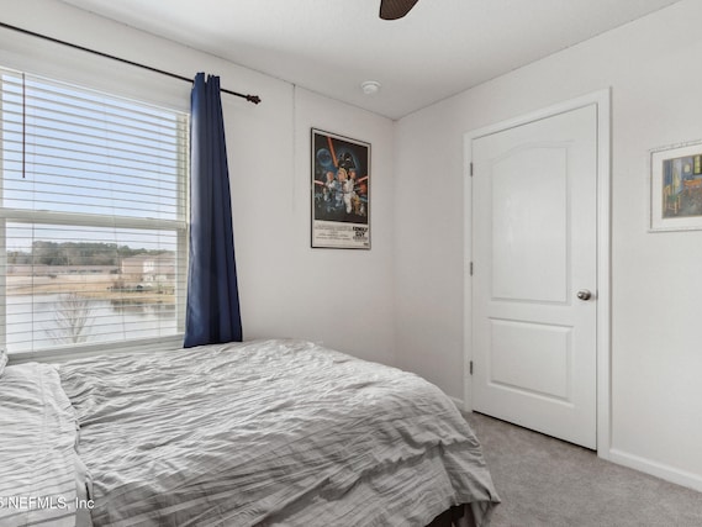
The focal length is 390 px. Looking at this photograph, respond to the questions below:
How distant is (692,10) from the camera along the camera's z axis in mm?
1923

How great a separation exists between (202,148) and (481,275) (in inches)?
81.5

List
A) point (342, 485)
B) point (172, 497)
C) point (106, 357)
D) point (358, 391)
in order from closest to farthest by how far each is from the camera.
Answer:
point (172, 497) < point (342, 485) < point (358, 391) < point (106, 357)

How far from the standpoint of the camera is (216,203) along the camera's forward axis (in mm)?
2358

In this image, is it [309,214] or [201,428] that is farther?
[309,214]

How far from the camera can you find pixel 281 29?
2225 mm

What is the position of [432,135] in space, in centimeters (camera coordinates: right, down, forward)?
(67, -106, 321)

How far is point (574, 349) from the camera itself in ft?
7.81

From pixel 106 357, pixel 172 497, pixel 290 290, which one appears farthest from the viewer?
pixel 290 290

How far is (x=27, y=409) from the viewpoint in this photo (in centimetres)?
116

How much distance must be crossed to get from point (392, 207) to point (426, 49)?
4.59 feet

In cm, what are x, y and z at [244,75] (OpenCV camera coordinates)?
(-72, -127, 265)

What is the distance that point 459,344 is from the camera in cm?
302

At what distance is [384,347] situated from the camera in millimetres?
3461

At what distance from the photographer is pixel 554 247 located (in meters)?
2.47

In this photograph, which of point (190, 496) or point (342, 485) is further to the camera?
point (342, 485)

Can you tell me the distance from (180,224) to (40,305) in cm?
83

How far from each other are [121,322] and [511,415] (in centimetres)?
257

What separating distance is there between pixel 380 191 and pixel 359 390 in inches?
91.9

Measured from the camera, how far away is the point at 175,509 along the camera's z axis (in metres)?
0.85

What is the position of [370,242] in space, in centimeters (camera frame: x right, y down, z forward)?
(17, -18, 337)

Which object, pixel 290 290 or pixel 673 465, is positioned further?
pixel 290 290

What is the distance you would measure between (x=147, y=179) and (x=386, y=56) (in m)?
1.67
